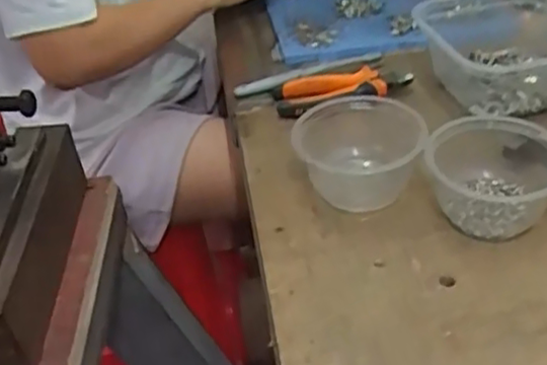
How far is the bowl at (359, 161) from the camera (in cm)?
59.7
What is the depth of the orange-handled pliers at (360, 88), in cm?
73.7
